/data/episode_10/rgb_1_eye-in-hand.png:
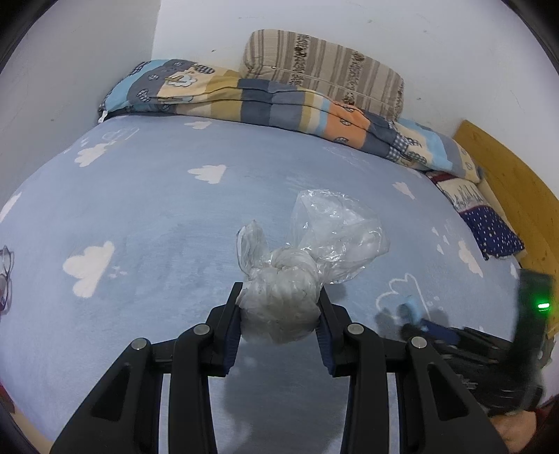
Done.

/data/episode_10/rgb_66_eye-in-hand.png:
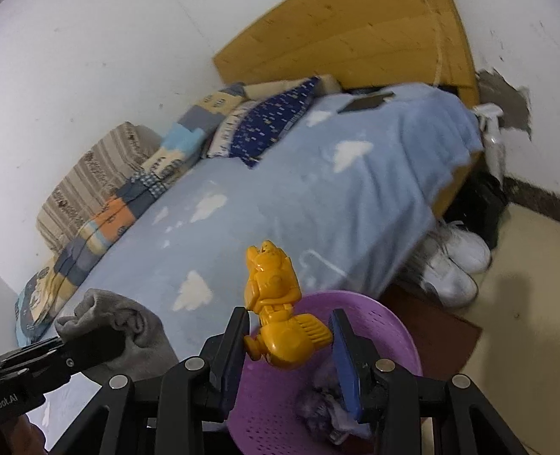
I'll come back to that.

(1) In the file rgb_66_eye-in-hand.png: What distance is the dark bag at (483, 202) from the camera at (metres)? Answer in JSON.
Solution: {"value_m": 0.470}
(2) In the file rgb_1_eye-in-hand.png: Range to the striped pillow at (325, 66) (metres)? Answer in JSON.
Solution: {"value_m": 0.717}
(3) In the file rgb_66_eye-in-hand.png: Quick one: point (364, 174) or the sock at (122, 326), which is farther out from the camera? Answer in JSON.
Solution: {"value": "point (364, 174)"}
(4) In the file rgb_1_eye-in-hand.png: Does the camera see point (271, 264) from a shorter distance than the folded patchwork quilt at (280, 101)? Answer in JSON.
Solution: {"value": true}
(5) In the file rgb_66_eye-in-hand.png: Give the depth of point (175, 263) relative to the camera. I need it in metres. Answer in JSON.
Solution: {"value_m": 0.534}
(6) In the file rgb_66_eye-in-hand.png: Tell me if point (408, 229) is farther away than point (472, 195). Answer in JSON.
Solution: {"value": false}
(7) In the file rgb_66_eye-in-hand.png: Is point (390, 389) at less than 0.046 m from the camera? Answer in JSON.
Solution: {"value": false}
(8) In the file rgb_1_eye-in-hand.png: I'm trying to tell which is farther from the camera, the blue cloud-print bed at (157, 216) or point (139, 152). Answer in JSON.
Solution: {"value": "point (139, 152)"}
